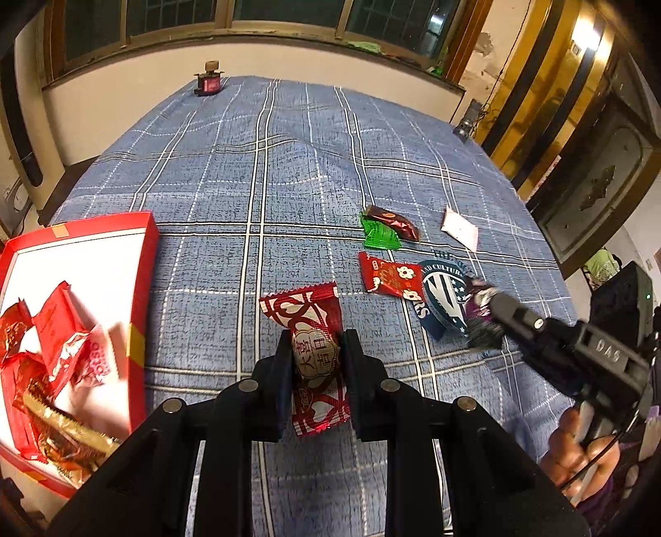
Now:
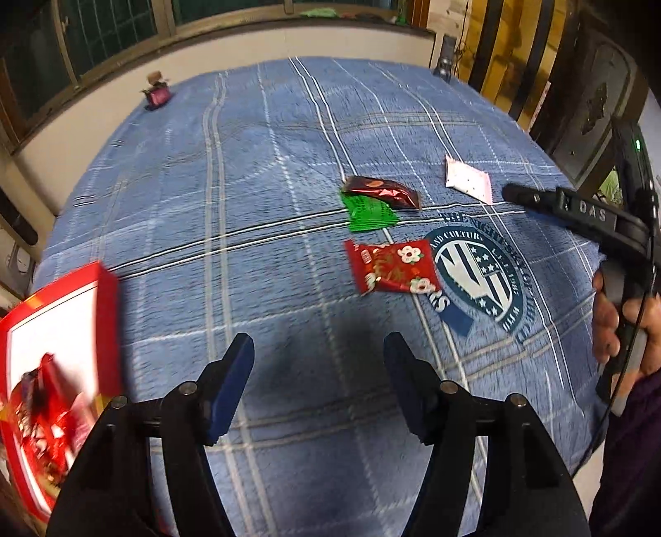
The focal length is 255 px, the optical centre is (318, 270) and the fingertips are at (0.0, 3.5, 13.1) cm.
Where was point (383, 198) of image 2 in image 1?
[393, 227]
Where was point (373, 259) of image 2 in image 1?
[379, 268]
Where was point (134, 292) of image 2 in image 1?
[171, 249]
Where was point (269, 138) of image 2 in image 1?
[312, 157]
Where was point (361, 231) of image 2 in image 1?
[372, 247]
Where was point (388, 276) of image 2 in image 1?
[388, 283]
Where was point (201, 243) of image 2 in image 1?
[242, 225]
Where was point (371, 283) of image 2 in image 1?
[376, 284]
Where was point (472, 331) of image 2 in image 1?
[444, 337]
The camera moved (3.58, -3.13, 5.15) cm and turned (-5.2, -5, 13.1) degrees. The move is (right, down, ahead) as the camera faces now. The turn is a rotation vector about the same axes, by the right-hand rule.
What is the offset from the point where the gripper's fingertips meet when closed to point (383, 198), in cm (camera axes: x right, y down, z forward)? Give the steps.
In image 1: (393, 227)
Lens distortion: small
With the camera's turn undone = (393, 227) rotated by (5.2, 5, -13.1) degrees = (405, 182)
Shift in x = 405 - 383 = 22 px
Pixels from centre = 405 - 318 = 87 px
Depth = (focal length * move right - pixels from centre * move ahead) / shift = (255 * 3.58 - 87 * 5.15) / 22 = (912.9 - 448.05) / 22 = 464.85 / 22 = 21.1 cm
Right of the camera: about 5.7 cm
Down from the camera: about -6.3 cm
From the fingertips = (right, down, depth) - fingertips = (5.7, -6.3, 21.1) - (0.0, 3.5, 13.1) = (5.7, -9.8, 8.0) cm
Between the fingers? no
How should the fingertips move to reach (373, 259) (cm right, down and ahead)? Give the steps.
In image 1: (379, 268)
Lens distortion: small
With the camera's turn undone = (379, 268) rotated by (5.2, 5, -13.1) degrees = (399, 228)
Shift in y = 228 - 259 = -31 px
Pixels from centre = 228 - 270 = -42 px
Depth = (focal length * move down - pixels from centre * move ahead) / shift = (255 * (-3.13) - (-42) * 5.15) / (-31) = (-798.15 - (-216.3)) / (-31) = -581.85 / (-31) = 18.8 cm
Right of the camera = (x - centre x) * depth / focal length = (373 - 318) * 18.8 / 255 = 4.1 cm
Down from the camera = (y - centre y) * depth / focal length = (259 - 270) * 18.8 / 255 = -0.8 cm
From the fingertips = (right, down, depth) - fingertips = (4.1, -0.8, 18.8) - (0.0, 3.5, 13.1) = (4.1, -4.3, 5.7) cm
Between the fingers? no
